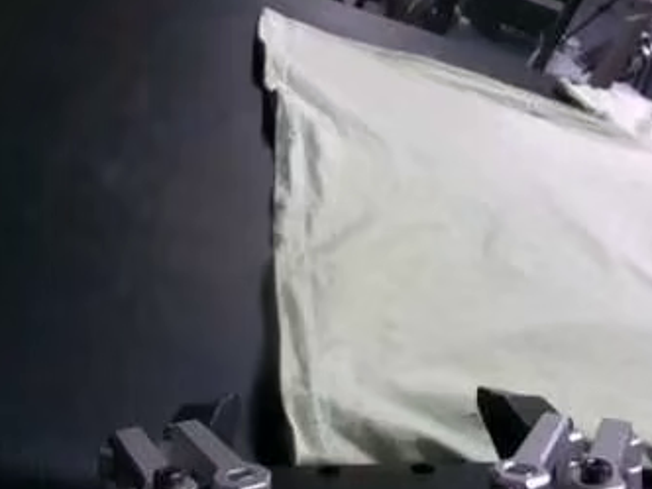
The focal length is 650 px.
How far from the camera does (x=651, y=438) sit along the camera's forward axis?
29.9cm

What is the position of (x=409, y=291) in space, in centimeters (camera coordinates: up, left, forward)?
(-2.4, -4.4, 33.5)

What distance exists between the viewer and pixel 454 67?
0.634m

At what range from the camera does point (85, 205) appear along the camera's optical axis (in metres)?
0.307

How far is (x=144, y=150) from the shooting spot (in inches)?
14.14

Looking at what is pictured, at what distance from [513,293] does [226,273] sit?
0.165 metres

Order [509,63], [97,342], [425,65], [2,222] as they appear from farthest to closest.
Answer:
[509,63], [425,65], [2,222], [97,342]

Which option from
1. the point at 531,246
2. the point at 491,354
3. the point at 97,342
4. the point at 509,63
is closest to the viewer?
the point at 97,342

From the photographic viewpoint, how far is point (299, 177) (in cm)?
38.2

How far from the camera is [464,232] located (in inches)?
15.65

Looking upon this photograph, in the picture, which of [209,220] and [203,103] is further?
[203,103]

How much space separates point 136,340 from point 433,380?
128 mm

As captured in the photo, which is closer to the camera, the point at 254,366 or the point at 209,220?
the point at 254,366

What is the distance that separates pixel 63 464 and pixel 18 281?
0.084 meters

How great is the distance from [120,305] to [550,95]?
56.0cm

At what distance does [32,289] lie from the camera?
25.6 cm

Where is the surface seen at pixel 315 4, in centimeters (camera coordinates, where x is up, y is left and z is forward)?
(23.9, 1.0, 64.7)

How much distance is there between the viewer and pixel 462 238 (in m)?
0.391

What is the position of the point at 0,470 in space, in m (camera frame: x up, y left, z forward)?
(-0.069, 0.100, 0.198)

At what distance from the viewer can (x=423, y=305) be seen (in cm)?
33.0

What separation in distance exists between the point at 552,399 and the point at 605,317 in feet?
0.308

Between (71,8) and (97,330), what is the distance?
31.0cm
